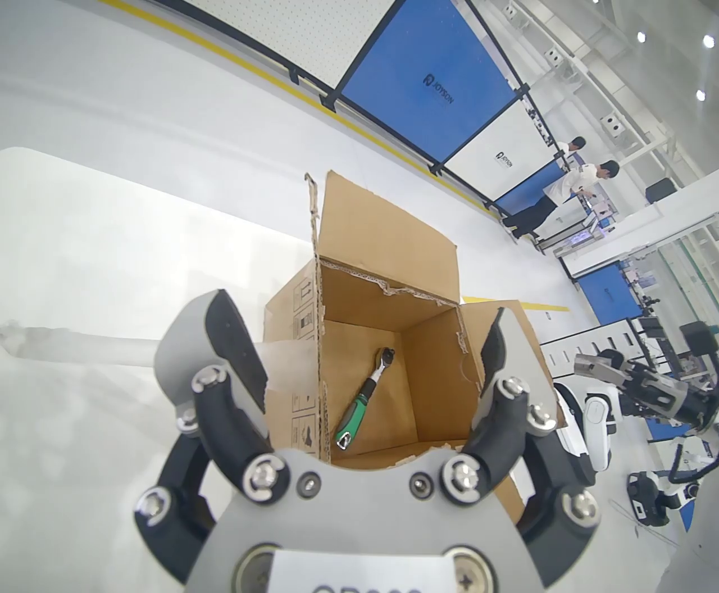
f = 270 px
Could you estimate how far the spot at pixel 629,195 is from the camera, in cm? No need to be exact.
I'd say 533 cm.
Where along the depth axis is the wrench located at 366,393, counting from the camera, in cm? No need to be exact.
I'd say 45 cm.
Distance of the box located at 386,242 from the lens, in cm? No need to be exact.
I'd say 41 cm.
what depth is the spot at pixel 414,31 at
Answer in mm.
Depth: 1781 mm.
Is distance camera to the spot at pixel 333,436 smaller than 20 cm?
No
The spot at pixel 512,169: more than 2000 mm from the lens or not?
Yes
